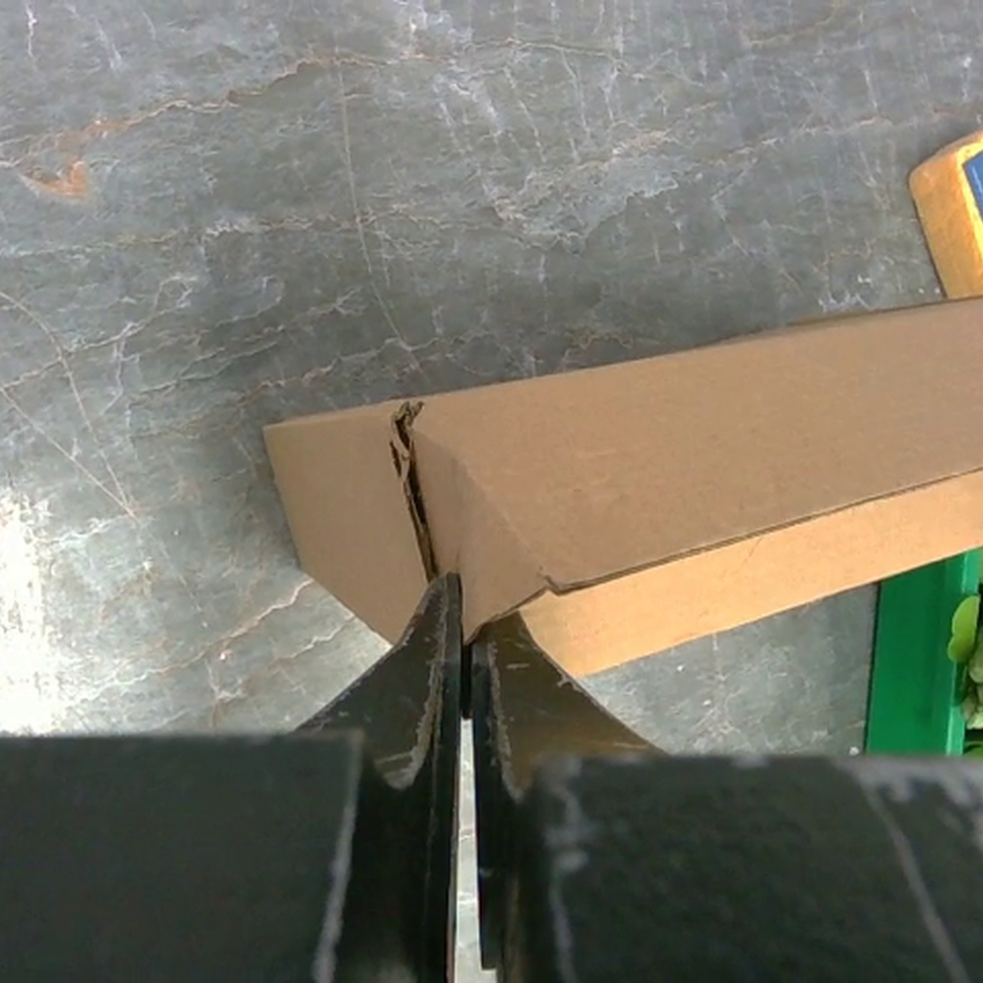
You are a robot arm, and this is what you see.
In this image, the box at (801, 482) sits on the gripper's right.
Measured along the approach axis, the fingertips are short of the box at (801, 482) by 0.9 cm.
